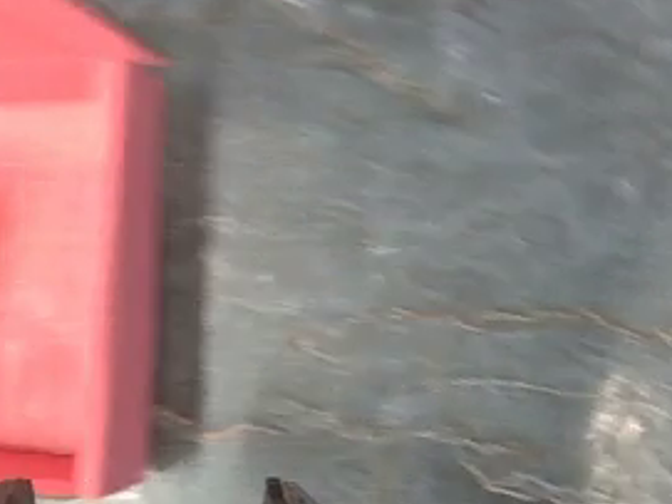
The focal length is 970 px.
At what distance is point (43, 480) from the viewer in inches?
7.37

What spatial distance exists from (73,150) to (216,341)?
1.95 inches

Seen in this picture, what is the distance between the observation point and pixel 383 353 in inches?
7.42

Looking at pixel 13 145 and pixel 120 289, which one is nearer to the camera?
pixel 120 289

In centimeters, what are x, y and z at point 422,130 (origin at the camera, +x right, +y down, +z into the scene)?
(1.5, -2.2, 18.9)

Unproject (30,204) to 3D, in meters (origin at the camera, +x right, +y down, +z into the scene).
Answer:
(-0.064, -0.010, 0.200)

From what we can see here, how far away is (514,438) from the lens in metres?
0.18

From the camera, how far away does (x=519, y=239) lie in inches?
7.29

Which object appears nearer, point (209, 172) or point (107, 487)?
point (107, 487)

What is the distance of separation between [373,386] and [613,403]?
0.04 meters

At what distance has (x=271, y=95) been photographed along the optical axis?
194 millimetres

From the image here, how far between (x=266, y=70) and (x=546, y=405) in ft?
0.27

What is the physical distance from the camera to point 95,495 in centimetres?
17.1

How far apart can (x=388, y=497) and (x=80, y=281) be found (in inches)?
3.00

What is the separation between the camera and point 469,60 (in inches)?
7.41

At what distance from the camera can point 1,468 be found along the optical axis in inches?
7.50

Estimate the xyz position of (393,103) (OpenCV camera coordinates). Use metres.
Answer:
(0.010, -0.027, 0.190)

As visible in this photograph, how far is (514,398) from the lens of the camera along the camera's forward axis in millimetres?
184

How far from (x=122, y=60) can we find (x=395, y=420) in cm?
8.3

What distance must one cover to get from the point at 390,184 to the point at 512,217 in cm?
2.3
